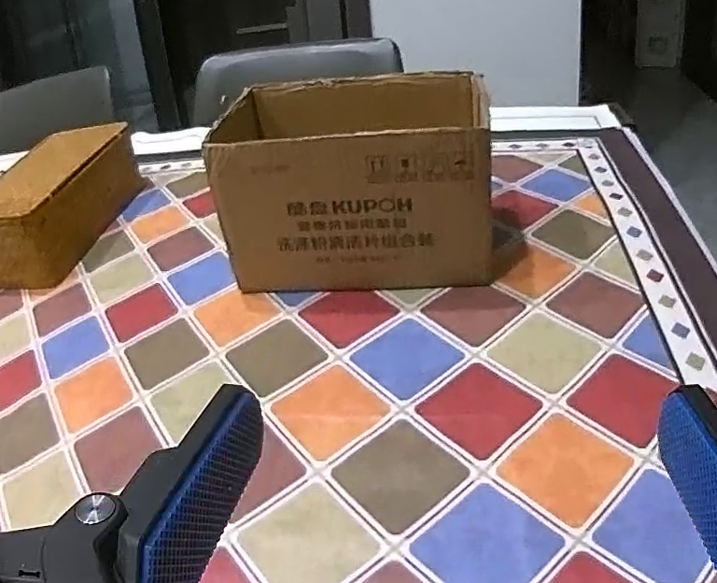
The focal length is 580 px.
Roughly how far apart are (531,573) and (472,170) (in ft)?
0.932

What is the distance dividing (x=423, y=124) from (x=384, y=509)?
0.368m

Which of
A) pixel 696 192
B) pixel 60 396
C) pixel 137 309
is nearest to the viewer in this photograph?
pixel 60 396

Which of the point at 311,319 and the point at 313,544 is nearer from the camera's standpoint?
the point at 313,544

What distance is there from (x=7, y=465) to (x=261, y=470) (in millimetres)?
221

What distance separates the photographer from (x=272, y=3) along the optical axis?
327.1 centimetres

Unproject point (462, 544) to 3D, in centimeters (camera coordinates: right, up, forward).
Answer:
(5.4, -14.6, 30.5)

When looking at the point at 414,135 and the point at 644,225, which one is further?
the point at 644,225

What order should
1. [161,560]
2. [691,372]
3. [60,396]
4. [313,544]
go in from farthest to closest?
[60,396] > [691,372] > [313,544] > [161,560]

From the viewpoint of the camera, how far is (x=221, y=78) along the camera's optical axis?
3.033 ft

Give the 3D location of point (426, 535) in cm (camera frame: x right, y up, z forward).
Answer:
(3.4, -14.3, 31.3)

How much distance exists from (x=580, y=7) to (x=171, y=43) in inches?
52.12

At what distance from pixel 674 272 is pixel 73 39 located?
6.596 feet

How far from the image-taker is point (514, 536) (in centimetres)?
30.1

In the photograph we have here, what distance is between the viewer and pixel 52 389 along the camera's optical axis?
453mm

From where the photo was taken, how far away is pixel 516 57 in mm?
1468

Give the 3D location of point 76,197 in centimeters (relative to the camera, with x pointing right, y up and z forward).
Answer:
(-33.5, 9.9, 61.2)

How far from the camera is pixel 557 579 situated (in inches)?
10.76

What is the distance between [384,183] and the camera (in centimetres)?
43.5

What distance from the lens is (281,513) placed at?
340 mm

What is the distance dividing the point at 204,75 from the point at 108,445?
0.719m

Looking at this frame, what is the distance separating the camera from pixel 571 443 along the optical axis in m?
0.345

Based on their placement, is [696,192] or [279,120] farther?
[696,192]
